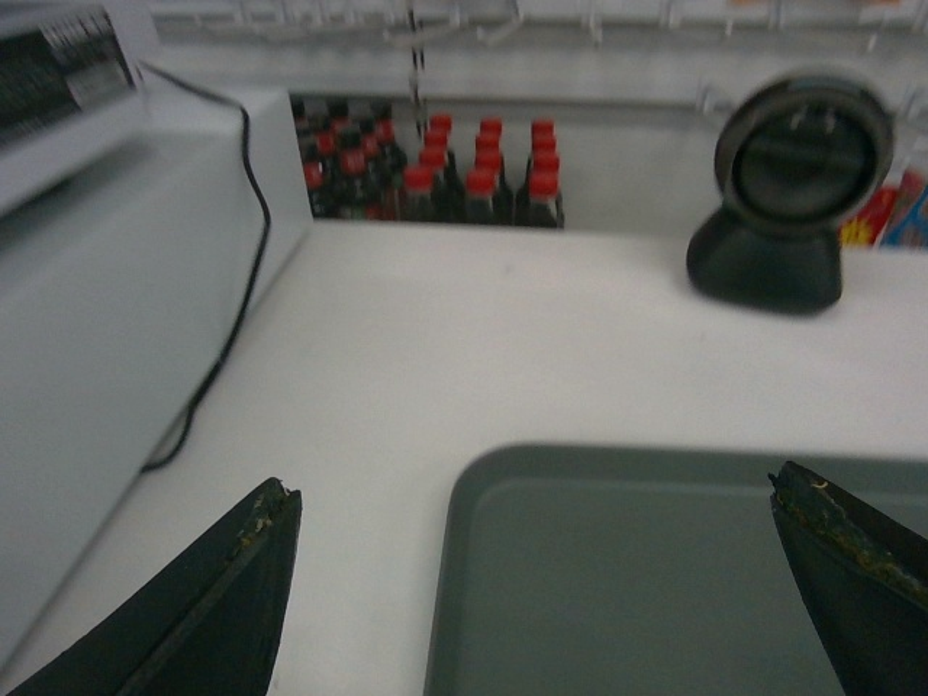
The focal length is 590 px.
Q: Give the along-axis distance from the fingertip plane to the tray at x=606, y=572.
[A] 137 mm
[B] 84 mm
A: B
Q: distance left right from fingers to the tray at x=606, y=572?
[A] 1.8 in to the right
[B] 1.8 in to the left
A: A
